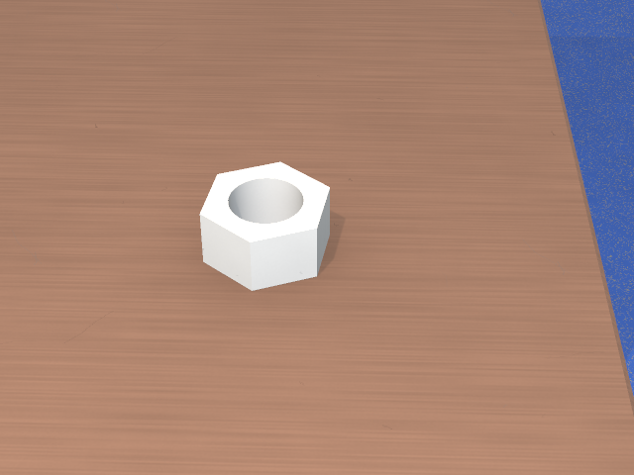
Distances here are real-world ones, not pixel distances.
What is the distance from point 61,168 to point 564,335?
192 millimetres

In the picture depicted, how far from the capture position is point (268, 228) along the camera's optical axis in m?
0.39

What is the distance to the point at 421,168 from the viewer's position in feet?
1.49

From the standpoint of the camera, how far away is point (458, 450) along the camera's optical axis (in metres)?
0.35

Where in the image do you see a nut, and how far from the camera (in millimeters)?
(265, 243), 389 millimeters

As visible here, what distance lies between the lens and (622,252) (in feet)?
5.46

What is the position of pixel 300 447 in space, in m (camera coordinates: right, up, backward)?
(-0.005, -0.059, -0.347)

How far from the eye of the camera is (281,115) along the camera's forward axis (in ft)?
1.58

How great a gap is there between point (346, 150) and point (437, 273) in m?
0.08

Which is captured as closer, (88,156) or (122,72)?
(88,156)

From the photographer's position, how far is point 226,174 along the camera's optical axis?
0.41 m

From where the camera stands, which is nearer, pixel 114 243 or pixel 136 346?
pixel 136 346

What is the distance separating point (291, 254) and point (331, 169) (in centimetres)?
6.6

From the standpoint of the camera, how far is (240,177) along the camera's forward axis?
413 mm

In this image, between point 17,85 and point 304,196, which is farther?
point 17,85

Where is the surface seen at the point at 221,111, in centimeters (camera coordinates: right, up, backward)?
(-3.7, 4.9, -48.3)

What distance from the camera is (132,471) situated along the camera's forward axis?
341mm

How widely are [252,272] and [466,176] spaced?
0.322ft
